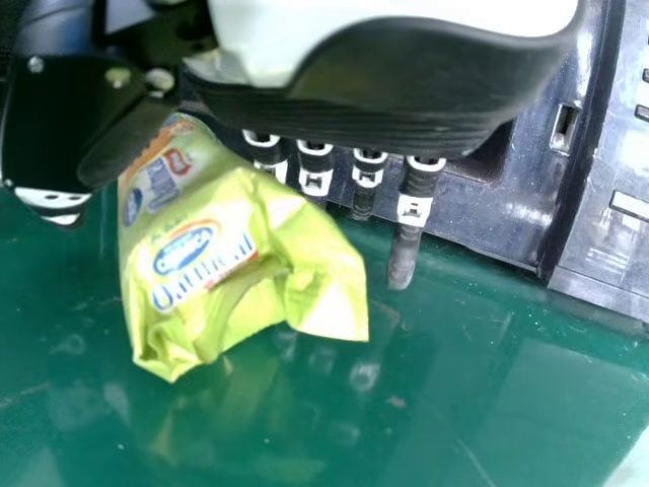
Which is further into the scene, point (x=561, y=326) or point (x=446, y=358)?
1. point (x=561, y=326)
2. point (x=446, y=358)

1. point (x=561, y=326)

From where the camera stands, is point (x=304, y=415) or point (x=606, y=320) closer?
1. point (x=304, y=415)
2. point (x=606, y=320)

1. point (x=304, y=415)

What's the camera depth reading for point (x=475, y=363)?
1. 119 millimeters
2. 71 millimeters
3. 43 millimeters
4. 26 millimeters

1. 119 millimeters

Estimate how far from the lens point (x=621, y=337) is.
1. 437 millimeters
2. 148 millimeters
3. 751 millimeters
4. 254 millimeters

2. 148 millimeters

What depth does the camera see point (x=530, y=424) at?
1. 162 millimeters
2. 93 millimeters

2. 93 millimeters

